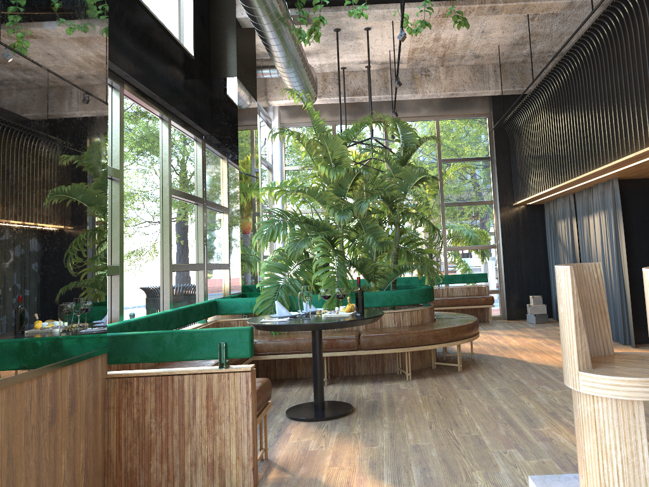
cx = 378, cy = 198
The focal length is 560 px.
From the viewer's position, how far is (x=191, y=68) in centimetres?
563

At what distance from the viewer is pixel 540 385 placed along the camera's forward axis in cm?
497

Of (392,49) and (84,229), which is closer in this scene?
(84,229)

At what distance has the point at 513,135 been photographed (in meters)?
10.1

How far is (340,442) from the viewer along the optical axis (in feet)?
12.1

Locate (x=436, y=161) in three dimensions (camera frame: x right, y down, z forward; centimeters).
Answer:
(109, -69, 1047)

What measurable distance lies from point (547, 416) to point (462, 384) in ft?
4.04

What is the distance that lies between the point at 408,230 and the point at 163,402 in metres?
7.55

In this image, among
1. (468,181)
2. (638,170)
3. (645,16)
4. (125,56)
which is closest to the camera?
(125,56)

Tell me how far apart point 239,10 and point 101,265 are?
4.16 meters

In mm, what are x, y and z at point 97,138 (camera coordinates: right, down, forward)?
(-1528, -326, 3066)

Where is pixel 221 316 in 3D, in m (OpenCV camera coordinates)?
(-1.67, 1.25, 5.99)

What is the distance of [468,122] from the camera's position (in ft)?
34.6

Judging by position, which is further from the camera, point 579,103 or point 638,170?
point 579,103

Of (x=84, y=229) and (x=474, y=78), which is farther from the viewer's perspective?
(x=474, y=78)

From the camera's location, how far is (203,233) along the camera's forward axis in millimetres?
6041

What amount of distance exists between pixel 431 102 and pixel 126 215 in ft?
23.2

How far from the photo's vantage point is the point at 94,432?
2881 millimetres

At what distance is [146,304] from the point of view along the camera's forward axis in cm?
463

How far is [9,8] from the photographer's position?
2.37 metres

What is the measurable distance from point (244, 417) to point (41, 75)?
1.96 m

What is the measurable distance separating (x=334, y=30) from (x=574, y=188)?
13.3 feet

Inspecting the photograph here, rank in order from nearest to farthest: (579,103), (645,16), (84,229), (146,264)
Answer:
(84,229)
(146,264)
(645,16)
(579,103)
